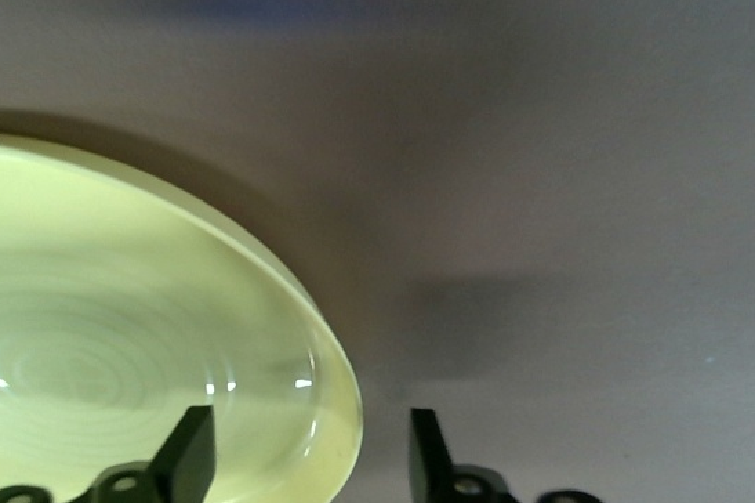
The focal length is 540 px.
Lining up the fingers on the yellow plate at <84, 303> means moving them 6.3 cm to the left and 4.4 cm up.
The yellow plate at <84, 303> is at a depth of 14.7 cm.
